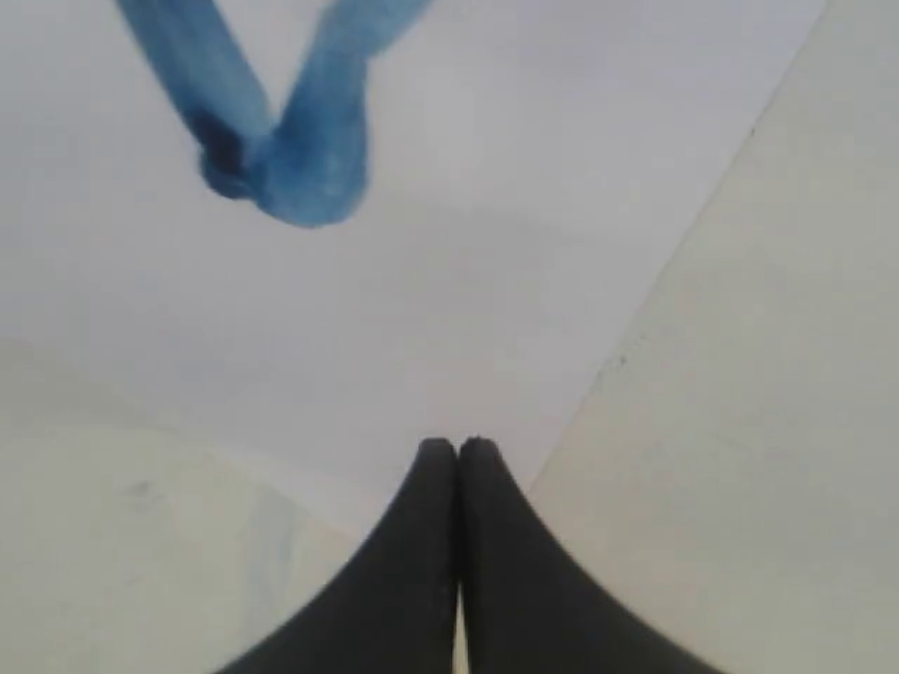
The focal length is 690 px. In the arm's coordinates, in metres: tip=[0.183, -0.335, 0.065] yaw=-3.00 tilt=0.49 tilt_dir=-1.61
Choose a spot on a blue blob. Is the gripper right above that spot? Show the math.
Blue blob: at (301, 164)
Going straight down, the gripper lands at: (435, 462)
Error right in the image ≈ -0.033 m
Error up in the image ≈ 0.070 m
Image right, in the arm's axes = (cos(yaw), sin(yaw)) = (cos(-3.00), sin(-3.00)) = (-0.990, -0.141)
Image up, in the arm's axes = (-sin(yaw), cos(yaw)) = (0.141, -0.990)
Move = error right × image right + error up × image up = -0.033 × (-0.990, -0.141) + 0.070 × (0.141, -0.990) = (0.043, -0.065) m
New position = tip + move = (0.183, -0.335) + (0.043, -0.065) = (0.226, -0.400) m
Distance to move = √(0.043² + (-0.065)²) = 0.078 m
Lined up (within 0.02 m)? 0.078 ≥ 0.02, so no
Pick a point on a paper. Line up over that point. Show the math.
Paper: at (554, 139)
Going straight down, the gripper lands at: (435, 462)
Error right in the image ≈ 0.028 m
Error up in the image ≈ 0.079 m
Image right, in the arm's axes = (cos(yaw), sin(yaw)) = (cos(-3.00), sin(-3.00)) = (-0.990, -0.141)
Image up, in the arm's axes = (-sin(yaw), cos(yaw)) = (0.141, -0.990)
Move = error right × image right + error up × image up = 0.028 × (-0.990, -0.141) + 0.079 × (0.141, -0.990) = (-0.017, -0.082) m
New position = tip + move = (0.183, -0.335) + (-0.017, -0.082) = (0.166, -0.417) m
Distance to move = √((-0.017)² + (-0.082)²) = 0.084 m
Lined up to begin with (within 0.02 m)? 0.084 ≥ 0.02, so no
